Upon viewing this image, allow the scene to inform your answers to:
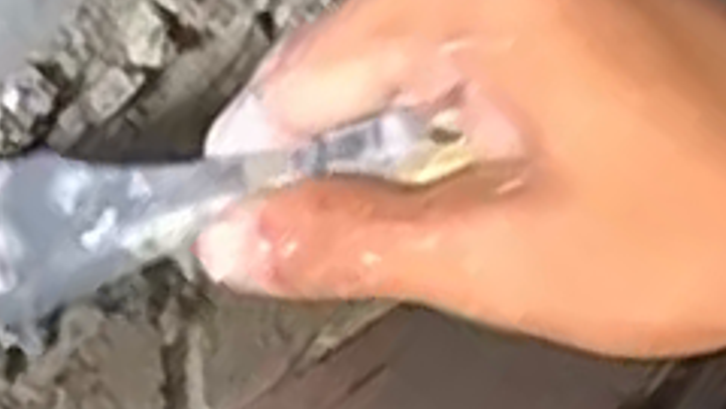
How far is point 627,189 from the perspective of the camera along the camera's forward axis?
0.28 metres

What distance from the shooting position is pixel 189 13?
0.43 metres

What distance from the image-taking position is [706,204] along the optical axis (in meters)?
0.28

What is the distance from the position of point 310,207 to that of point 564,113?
0.160 feet

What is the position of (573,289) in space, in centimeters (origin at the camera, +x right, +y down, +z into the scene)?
(3.5, 1.4, 28.5)

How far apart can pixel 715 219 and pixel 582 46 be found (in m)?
0.04

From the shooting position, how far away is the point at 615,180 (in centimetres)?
28.0

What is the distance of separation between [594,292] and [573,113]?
30 millimetres

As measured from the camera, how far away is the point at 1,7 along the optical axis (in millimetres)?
380

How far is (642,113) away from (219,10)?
0.19 metres

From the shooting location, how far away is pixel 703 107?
280mm

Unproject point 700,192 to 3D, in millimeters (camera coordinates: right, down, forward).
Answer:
(54, -2, 281)

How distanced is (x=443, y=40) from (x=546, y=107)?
2.2 cm

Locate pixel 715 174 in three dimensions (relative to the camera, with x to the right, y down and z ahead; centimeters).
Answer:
(5.7, -0.5, 28.1)

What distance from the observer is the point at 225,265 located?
0.32 m

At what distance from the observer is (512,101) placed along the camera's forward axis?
286mm

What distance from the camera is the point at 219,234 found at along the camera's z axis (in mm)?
314
